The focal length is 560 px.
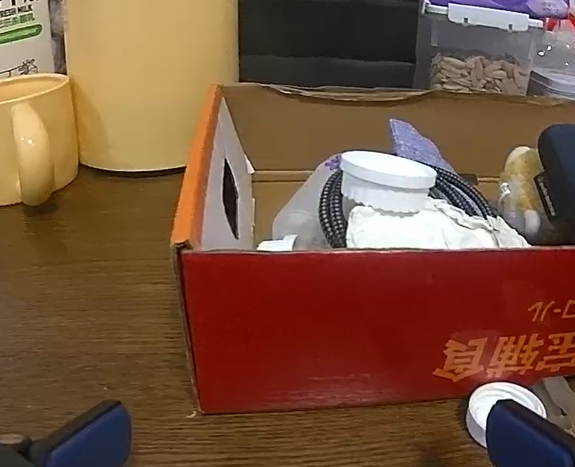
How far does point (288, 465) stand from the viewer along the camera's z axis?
180 mm

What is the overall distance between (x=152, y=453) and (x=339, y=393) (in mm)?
71

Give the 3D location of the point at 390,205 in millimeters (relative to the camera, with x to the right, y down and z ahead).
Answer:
(42, -12, 226)

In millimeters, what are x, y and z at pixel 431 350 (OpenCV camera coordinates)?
(50, 40, 187)

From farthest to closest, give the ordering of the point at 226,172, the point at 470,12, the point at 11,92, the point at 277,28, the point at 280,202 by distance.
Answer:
the point at 277,28
the point at 470,12
the point at 11,92
the point at 280,202
the point at 226,172

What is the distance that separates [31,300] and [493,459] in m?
0.232

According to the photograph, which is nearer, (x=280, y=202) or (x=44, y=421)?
(x=44, y=421)

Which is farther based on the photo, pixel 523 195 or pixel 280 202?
pixel 280 202

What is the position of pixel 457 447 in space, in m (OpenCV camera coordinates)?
(0.061, 0.076, 0.184)

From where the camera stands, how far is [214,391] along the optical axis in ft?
0.630

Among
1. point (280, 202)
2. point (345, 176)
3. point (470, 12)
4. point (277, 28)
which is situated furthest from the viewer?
point (277, 28)

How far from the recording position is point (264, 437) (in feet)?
0.627

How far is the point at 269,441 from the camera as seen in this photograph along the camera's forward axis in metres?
0.189

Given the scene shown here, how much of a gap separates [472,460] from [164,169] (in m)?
0.310

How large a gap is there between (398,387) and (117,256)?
18.0 cm

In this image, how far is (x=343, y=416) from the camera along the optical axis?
0.199 metres

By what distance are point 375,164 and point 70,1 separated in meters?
0.280

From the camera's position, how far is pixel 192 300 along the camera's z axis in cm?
17.1

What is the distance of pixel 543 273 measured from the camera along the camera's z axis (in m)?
0.173

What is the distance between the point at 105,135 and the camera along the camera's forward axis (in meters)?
0.400

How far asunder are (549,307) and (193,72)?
12.03 inches

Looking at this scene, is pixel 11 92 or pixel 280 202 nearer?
pixel 280 202

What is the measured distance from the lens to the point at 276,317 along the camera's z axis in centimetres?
17.6
